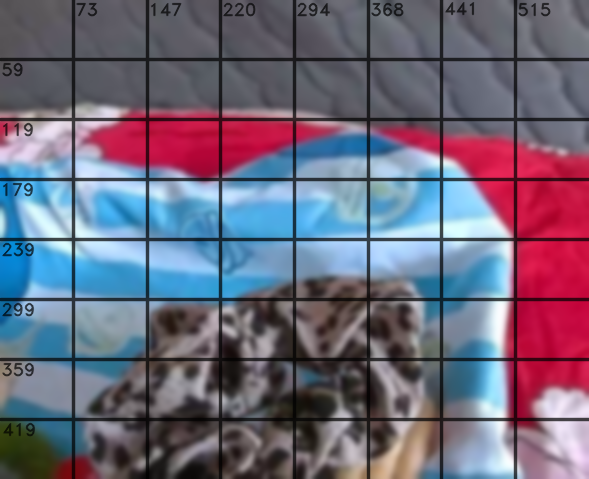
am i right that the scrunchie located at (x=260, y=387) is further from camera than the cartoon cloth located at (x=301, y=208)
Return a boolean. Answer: false
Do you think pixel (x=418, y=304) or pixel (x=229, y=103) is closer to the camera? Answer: pixel (x=418, y=304)
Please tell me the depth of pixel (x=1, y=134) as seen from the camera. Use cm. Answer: about 37.4 cm
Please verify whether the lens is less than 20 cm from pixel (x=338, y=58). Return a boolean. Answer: false
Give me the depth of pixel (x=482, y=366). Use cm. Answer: about 14.3 cm
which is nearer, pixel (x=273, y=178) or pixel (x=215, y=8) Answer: pixel (x=273, y=178)
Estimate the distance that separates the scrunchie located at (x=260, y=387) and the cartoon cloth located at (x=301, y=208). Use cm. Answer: about 11.6 cm
